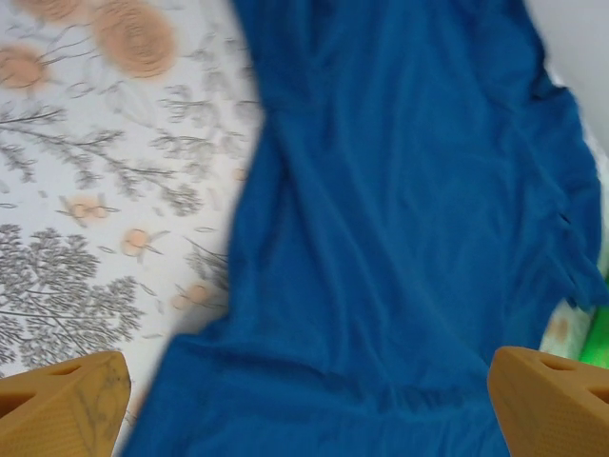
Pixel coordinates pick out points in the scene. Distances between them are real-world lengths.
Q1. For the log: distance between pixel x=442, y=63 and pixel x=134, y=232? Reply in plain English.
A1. Best guess: 293 mm.

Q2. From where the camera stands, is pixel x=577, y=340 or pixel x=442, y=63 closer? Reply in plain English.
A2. Pixel x=442, y=63 is nearer the lens.

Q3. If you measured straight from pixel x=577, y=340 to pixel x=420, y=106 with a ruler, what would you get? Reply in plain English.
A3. Around 478 mm.

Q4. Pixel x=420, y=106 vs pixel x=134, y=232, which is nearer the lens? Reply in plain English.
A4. That would be pixel x=134, y=232.

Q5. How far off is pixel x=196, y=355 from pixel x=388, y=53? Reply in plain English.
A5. ~258 mm

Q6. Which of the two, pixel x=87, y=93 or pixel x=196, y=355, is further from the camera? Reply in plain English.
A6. Pixel x=196, y=355.

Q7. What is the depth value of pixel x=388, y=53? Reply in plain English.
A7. I'd say 290 mm.

